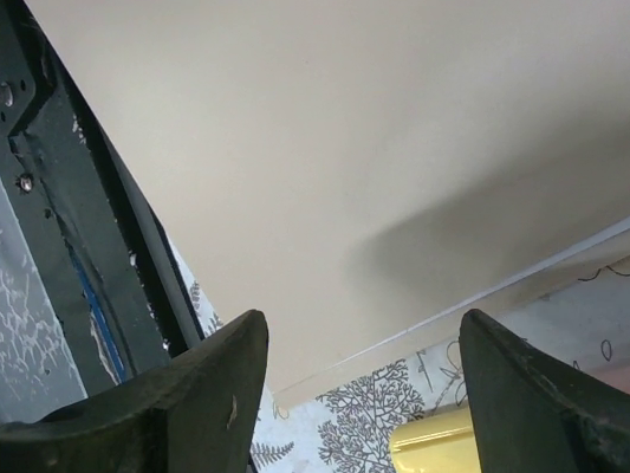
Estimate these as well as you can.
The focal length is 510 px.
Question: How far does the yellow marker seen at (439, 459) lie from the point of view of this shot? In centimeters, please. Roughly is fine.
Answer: Close to 16 centimeters.

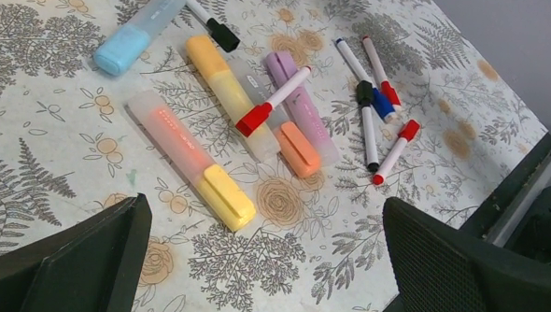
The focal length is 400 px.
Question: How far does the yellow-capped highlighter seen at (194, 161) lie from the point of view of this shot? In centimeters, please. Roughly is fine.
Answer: Close to 27 centimeters.

